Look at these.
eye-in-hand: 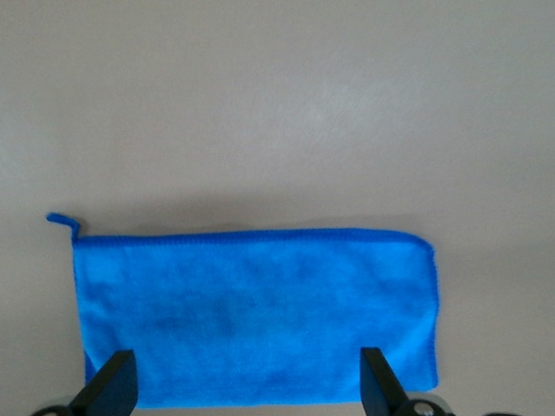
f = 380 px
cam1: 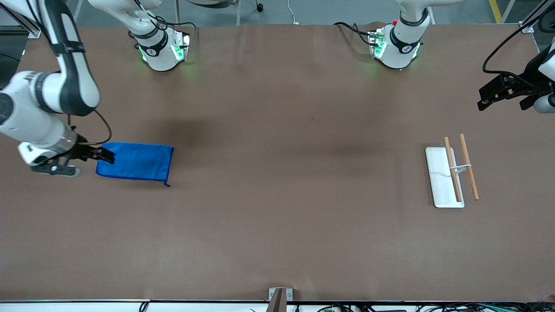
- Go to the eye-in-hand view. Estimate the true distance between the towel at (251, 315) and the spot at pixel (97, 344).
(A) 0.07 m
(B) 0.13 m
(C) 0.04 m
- B
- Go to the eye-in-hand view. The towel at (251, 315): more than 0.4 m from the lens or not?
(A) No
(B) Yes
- A
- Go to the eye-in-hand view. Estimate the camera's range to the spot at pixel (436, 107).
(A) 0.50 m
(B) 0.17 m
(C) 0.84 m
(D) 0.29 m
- D
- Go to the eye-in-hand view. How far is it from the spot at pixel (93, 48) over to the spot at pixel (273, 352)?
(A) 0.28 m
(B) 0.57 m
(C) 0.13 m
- A
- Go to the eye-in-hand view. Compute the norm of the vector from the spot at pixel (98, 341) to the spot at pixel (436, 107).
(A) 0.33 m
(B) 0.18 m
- A
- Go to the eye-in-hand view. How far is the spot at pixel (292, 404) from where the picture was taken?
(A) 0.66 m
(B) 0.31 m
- B
